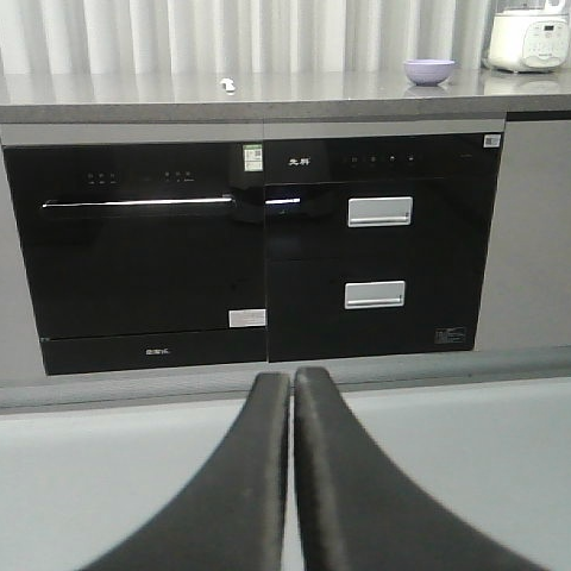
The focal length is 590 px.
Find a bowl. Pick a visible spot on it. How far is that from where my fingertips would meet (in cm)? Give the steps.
Where the fingertips would meet: pixel (287, 407), depth ≈ 12.0 cm
Bowl: pixel (431, 71), depth ≈ 151.8 cm
Ahead = object depth − fingertip depth = 151.8 − 12.0 = 139.8 cm
Right of the fingertips ≈ 37.2 cm
Down from the fingertips ≈ -51.4 cm
Straight-line distance = √(ahead² + right² + down²) = √(139.8² + 37.2² + (-51.4)²) = 153.5 cm
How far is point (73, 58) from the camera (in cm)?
189.5
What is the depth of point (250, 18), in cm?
187.7
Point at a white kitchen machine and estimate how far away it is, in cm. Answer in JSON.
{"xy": [527, 41], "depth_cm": 175.5}
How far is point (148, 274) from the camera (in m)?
1.479
